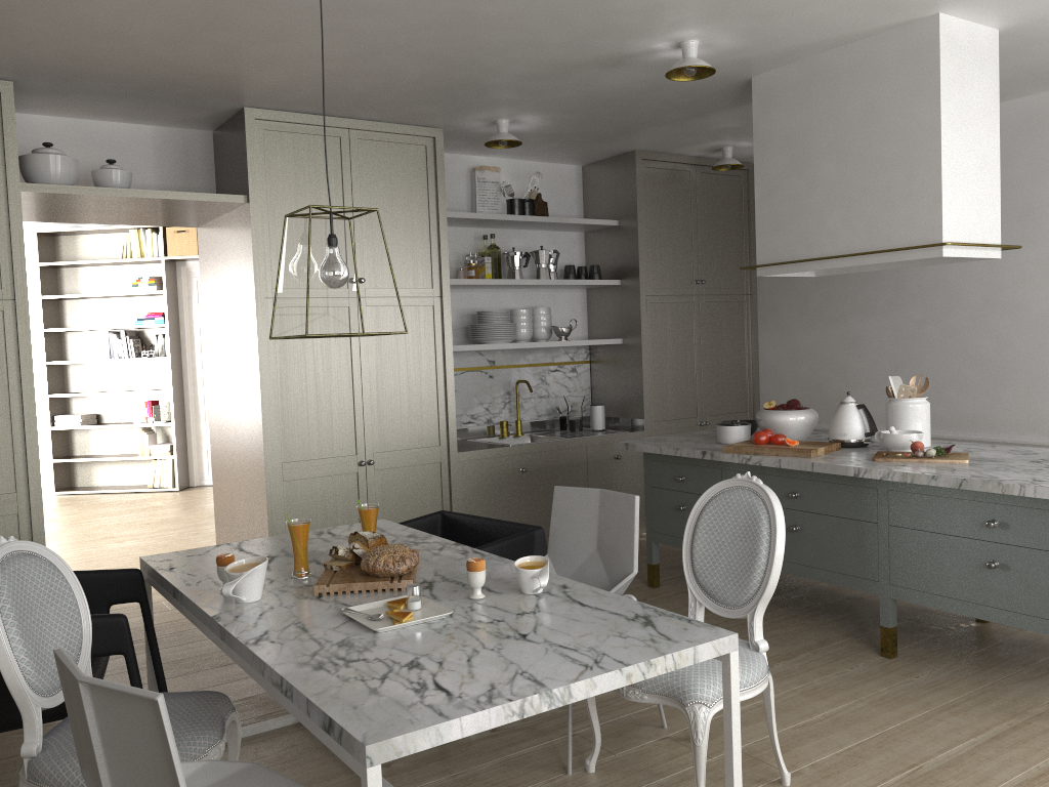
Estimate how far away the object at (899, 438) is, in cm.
369.3
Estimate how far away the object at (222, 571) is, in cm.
248.3
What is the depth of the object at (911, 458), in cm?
347.3
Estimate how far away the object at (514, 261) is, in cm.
555.4
